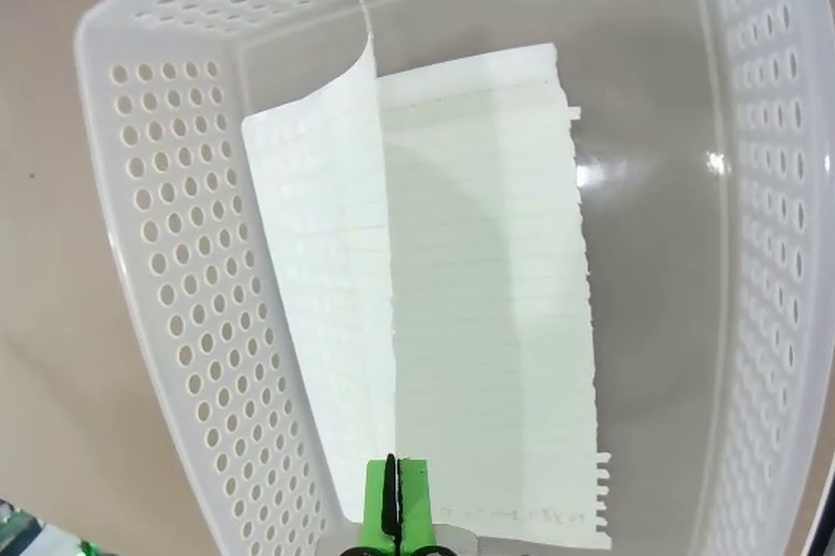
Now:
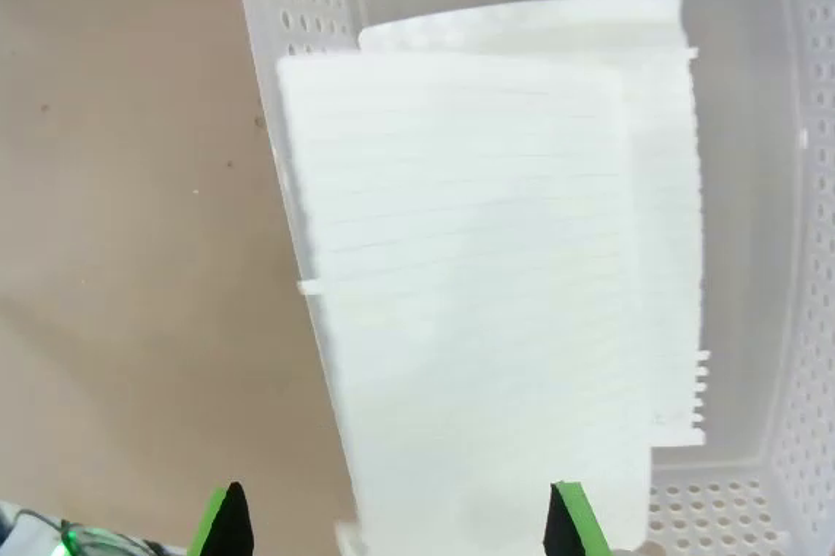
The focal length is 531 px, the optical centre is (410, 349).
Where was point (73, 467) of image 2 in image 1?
[69, 489]
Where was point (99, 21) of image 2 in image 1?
[58, 104]
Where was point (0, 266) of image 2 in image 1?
[3, 309]
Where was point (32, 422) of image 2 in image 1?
[36, 445]
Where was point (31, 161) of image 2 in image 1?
[19, 222]
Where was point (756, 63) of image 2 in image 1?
[662, 116]
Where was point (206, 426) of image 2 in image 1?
[161, 470]
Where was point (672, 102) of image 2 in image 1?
[550, 175]
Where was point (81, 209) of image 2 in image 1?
[55, 270]
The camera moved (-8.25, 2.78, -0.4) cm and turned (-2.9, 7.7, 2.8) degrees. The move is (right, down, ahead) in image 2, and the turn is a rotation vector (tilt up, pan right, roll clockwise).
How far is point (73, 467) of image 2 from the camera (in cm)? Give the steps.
In image 1: (69, 489)
Lens distortion: too large to triangulate
Depth by eye ≈ 38.0 cm
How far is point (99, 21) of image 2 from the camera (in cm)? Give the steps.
In image 1: (58, 104)
Lens distortion: too large to triangulate
Depth by eye ≈ 20.8 cm
